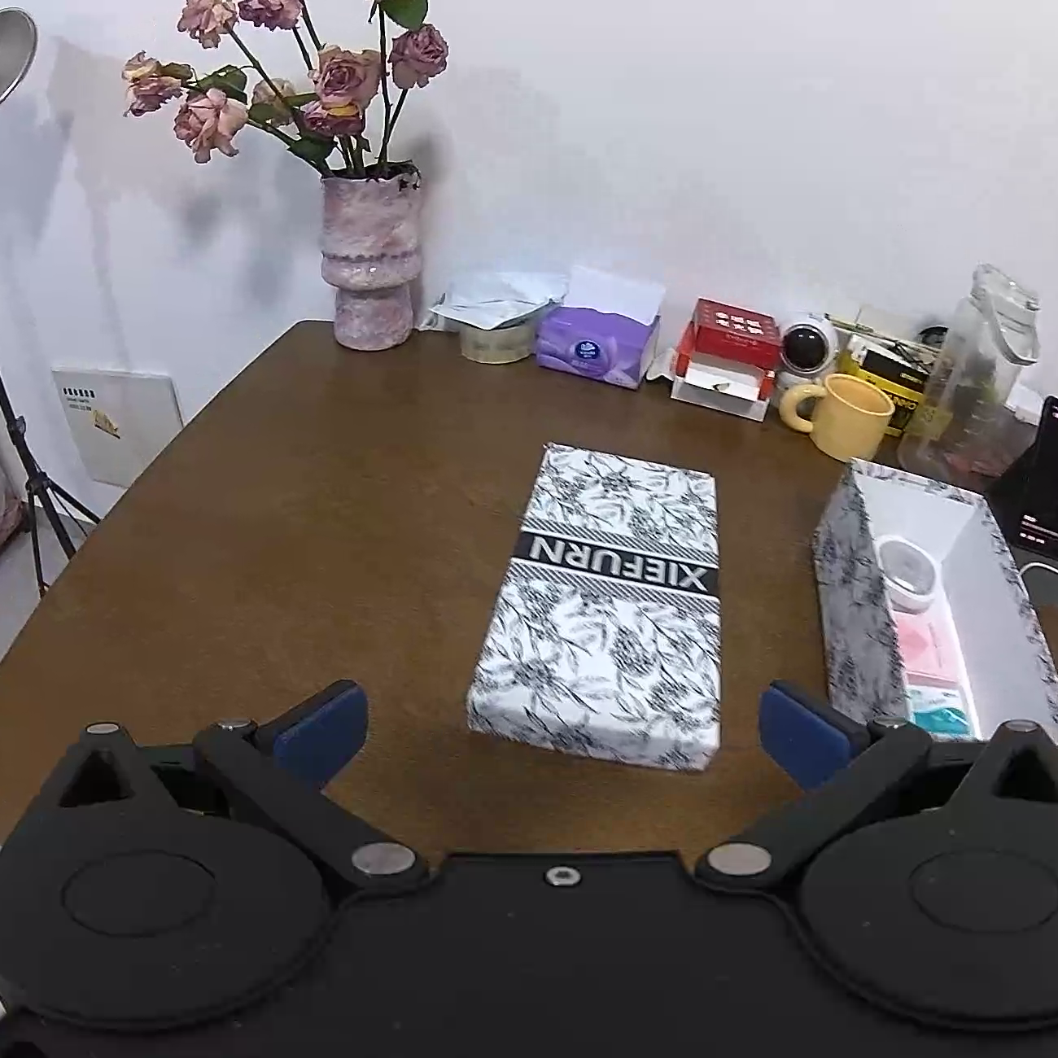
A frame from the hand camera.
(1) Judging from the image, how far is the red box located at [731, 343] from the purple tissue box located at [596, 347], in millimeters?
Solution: about 154 mm
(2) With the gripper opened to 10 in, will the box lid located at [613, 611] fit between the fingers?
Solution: yes
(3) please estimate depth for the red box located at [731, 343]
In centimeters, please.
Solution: about 65.1 cm
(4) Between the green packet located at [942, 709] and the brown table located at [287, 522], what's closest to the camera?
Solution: the green packet
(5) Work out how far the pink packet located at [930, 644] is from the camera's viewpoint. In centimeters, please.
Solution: about 43.4 cm
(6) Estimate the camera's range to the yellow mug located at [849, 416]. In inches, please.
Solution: about 24.3 in
